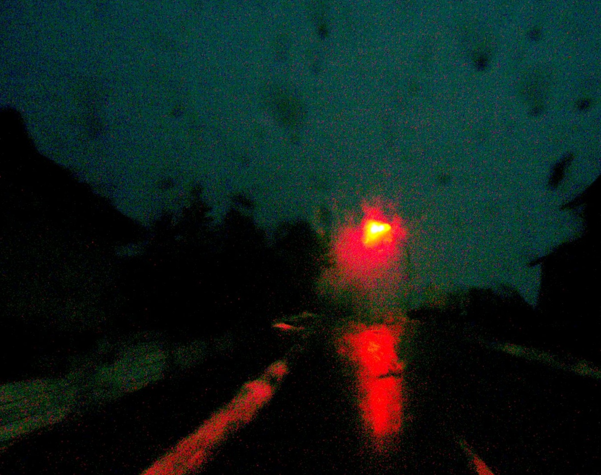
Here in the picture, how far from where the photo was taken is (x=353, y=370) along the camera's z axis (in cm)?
930

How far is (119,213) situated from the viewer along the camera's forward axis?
21245 mm

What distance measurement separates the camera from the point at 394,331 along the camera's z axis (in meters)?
19.9

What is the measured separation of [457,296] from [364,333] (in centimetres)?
1899

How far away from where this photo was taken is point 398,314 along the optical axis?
3560 cm

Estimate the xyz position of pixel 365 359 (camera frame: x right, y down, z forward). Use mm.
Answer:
(1794, 3332, 10805)

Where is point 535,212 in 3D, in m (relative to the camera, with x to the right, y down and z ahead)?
(0.92, -0.11, 1.52)

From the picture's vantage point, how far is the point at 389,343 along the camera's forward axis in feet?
46.9

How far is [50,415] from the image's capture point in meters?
5.56

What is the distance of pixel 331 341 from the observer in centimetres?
1704

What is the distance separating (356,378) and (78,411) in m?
5.09

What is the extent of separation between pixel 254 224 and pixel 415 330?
32439mm

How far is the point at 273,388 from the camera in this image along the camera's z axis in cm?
761

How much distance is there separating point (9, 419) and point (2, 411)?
637 millimetres

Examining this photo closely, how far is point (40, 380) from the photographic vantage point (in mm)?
8888

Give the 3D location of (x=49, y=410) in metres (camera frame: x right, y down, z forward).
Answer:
(-3.41, 2.39, 5.87)
